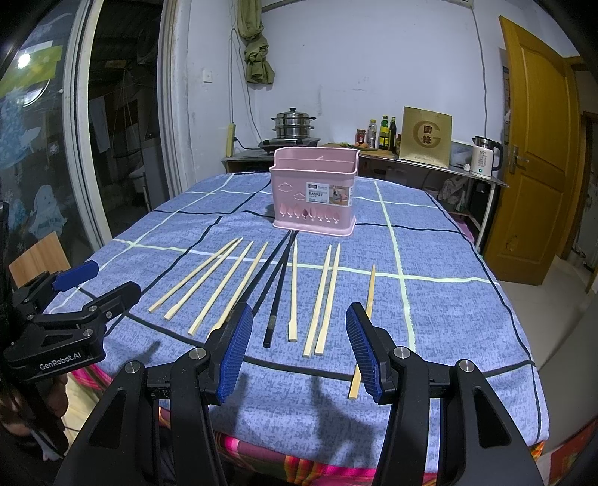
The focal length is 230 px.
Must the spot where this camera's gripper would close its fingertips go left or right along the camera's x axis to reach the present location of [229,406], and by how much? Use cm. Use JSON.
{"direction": "left", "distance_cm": 5.0}

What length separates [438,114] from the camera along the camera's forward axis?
89.2 centimetres

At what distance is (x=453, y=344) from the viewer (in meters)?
0.18

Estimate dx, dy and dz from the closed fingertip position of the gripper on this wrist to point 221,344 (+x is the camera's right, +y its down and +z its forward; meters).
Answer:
(-0.031, -0.001, -0.049)

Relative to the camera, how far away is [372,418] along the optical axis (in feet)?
0.40

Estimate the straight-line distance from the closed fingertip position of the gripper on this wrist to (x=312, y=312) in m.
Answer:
0.12

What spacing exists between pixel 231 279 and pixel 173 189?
4.365 ft

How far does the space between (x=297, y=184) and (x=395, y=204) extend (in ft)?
0.94

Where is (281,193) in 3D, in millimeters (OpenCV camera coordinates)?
(-29, -101, 395)

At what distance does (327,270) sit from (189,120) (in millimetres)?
1281

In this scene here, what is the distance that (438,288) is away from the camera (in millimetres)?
262

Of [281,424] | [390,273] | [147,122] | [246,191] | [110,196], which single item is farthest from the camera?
[110,196]

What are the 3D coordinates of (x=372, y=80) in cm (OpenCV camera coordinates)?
(54.4, -123.3, 126.0)

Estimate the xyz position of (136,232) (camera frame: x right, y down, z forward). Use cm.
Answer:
(-36.9, -4.3, 43.5)

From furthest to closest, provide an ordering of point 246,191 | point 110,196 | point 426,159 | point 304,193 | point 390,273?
point 110,196 > point 426,159 > point 246,191 > point 304,193 > point 390,273

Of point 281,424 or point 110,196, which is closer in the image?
point 281,424

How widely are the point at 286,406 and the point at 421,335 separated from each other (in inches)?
5.97

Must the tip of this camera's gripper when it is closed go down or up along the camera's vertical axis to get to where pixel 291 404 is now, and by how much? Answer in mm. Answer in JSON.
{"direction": "down", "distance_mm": 85}

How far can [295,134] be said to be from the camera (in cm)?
137.7

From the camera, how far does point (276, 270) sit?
0.31 meters

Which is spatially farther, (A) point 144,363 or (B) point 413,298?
(B) point 413,298

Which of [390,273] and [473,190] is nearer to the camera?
[390,273]

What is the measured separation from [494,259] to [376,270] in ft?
5.06

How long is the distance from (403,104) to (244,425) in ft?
5.98

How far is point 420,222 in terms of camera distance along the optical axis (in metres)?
0.43

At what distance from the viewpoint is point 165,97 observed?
97.7cm

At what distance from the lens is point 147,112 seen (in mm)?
2052
